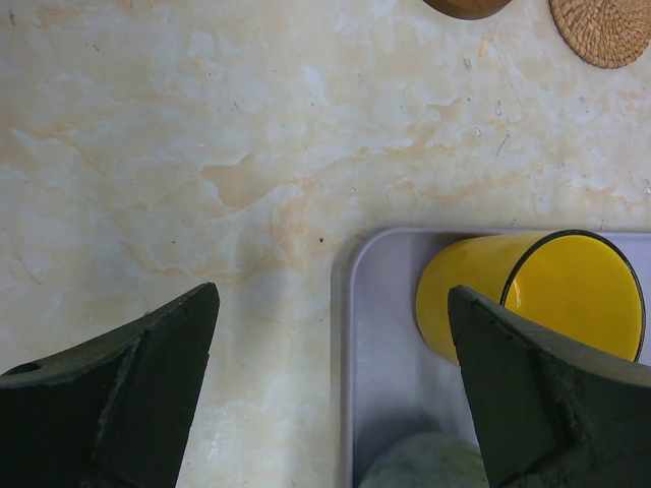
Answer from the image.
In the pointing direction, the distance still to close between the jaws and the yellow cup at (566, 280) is 4.9 centimeters.
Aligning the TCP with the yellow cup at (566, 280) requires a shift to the right.
